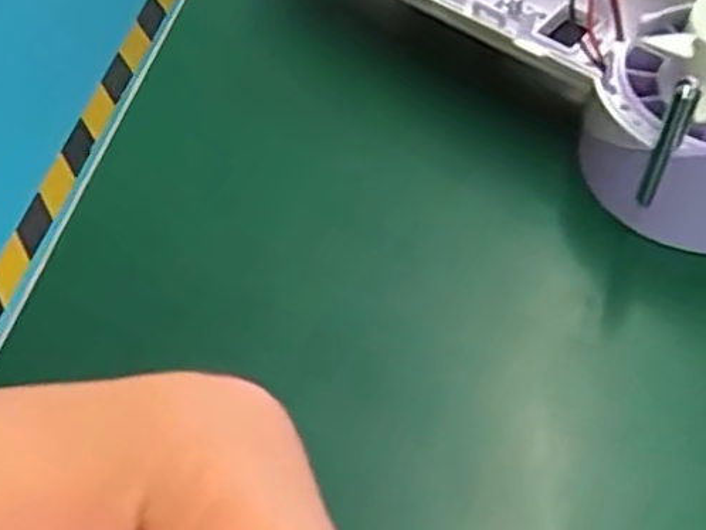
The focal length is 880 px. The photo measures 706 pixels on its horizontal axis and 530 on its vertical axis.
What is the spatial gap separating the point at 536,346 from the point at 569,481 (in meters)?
0.09

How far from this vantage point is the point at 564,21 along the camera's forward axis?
0.25 meters

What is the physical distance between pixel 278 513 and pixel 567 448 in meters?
0.37

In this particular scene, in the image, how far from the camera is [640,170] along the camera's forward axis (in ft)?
0.70

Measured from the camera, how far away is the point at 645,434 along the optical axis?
0.42m

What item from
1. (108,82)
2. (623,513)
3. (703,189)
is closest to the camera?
(703,189)

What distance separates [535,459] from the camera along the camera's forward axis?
46.3 centimetres

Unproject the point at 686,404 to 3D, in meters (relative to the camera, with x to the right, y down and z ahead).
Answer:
(0.148, 0.062, 0.395)

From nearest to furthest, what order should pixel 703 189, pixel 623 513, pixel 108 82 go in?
pixel 703 189
pixel 623 513
pixel 108 82

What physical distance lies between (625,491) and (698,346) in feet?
0.37

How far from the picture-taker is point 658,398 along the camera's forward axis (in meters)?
0.40

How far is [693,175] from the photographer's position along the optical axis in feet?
0.67

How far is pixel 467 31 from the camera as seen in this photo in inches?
9.44

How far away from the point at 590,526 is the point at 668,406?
0.10 m

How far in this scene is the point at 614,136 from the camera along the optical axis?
210mm

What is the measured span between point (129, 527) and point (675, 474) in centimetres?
38.1

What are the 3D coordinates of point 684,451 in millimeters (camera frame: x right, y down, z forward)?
(154, 87, 415)

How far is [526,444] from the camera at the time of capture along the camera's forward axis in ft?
1.51

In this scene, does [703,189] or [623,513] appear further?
[623,513]

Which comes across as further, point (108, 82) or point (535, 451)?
point (108, 82)

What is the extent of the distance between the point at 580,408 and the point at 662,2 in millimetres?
242

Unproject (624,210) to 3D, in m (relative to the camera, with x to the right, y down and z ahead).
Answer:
(0.069, -0.014, 0.224)
